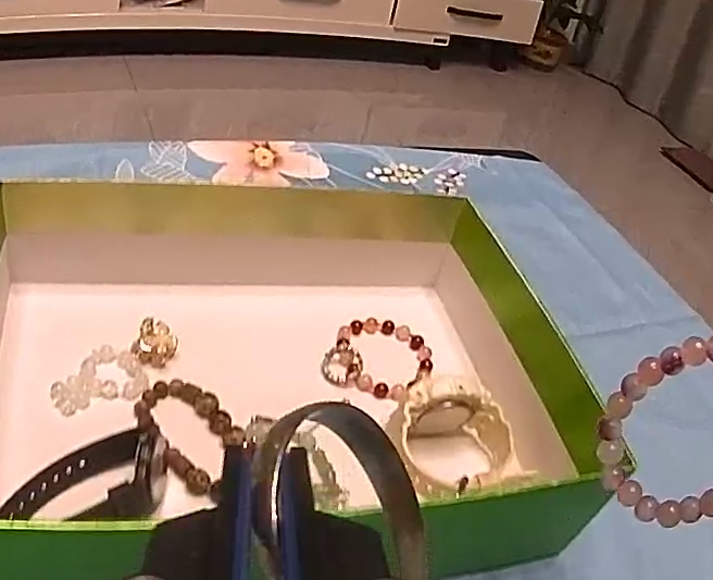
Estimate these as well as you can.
Estimate how far from the lens the green box at <87, 564> is. 7.7 in
Please tell me the depth of the point at <601, 493> as seen from the camera. 10.4 in
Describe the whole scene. An open green box with a white inside sits on a blue floral cloth, with beaded bracelets and black and cream watches in it. The gripper at the bottom has a shiny metal band between its jaws, and a pinkish beaded bracelet is at the right, outside the box. Behind it are a tiled floor, a white cabinet and a potted plant.
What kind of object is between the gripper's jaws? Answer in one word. Bracelet
distance from camera to the point at <511, 34>? 86.8 in
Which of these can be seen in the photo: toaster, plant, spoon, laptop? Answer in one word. Plant
If I'm looking through this camera, how far away is the point at <329, 337>? 15.2 in
